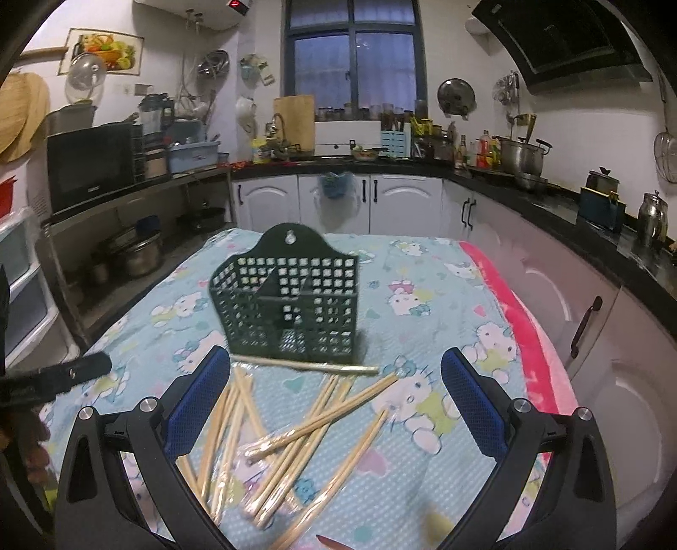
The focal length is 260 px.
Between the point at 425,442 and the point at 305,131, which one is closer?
the point at 425,442

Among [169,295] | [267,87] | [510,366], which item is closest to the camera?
[510,366]

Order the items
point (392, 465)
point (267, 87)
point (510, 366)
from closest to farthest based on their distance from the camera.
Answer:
point (392, 465), point (510, 366), point (267, 87)

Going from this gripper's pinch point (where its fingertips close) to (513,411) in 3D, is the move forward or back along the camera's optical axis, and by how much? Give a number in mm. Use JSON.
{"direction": "back", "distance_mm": 71}

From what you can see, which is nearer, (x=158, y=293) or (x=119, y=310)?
(x=158, y=293)

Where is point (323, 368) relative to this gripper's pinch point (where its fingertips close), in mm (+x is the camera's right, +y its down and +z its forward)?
(-16, 73, 173)

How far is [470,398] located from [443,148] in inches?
73.82

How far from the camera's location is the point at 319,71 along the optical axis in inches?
63.45

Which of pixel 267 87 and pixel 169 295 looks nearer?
pixel 169 295

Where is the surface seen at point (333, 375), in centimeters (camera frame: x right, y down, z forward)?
(-0.4, 11.7, 30.0)

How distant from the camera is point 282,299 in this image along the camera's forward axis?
277mm

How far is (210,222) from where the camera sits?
4.411ft

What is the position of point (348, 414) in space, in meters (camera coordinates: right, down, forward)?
(0.012, 0.145, 0.249)

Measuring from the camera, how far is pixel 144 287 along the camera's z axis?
81.2 cm

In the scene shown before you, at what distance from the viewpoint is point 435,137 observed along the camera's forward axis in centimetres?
154.6

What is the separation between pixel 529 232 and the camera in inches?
19.93

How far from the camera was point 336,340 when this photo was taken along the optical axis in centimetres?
30.2

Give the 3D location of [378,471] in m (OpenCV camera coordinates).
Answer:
(0.039, 0.176, 0.186)

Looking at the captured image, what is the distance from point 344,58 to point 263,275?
6.994 ft

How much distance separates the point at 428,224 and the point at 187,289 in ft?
4.197

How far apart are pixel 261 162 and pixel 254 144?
0.164 metres

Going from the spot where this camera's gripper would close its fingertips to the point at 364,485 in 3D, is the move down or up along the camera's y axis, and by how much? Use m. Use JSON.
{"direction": "down", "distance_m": 0.146}

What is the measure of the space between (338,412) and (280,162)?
57.49 inches

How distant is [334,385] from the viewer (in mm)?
285

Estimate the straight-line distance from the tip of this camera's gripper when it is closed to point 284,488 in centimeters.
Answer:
15.7

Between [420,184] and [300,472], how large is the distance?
4.615 ft

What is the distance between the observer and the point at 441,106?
1.493m
